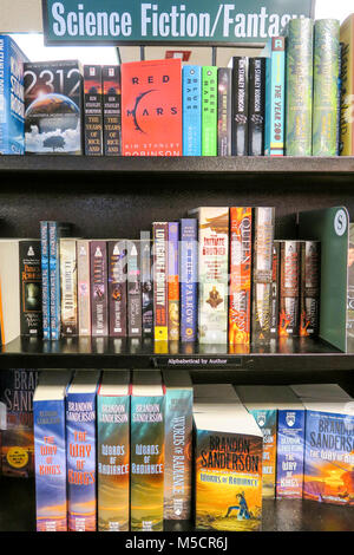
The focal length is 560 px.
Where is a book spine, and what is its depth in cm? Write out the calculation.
Position in the image: (80, 462)
Edge pixels: (80, 393), (82, 530)
Size in the image = √((82 - 80)² + (530 - 393)²) = 137 px
Physical size ≈ 19.8 cm
Distance = focal length · physical size / size in the image = 560 · 19.8 / 137 = 80.9 cm
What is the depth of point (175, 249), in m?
0.84
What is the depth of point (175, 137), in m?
0.81
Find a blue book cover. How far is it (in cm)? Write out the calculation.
Position in the image: (51, 451)
Edge pixels: (50, 530), (51, 370)
Size in the image = √((51 - 50)² + (530 - 370)²) = 160 px
Physical size ≈ 23.1 cm
Distance = focal length · physical size / size in the image = 560 · 23.1 / 160 = 80.8 cm
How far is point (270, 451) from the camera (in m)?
0.88
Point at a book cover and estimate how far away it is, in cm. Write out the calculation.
Position in the image: (113, 451)
Edge pixels: (112, 530), (113, 371)
Size in the image = √((113 - 112)² + (530 - 371)²) = 159 px
Physical size ≈ 23.0 cm
Distance = focal length · physical size / size in the image = 560 · 23.0 / 159 = 81.0 cm
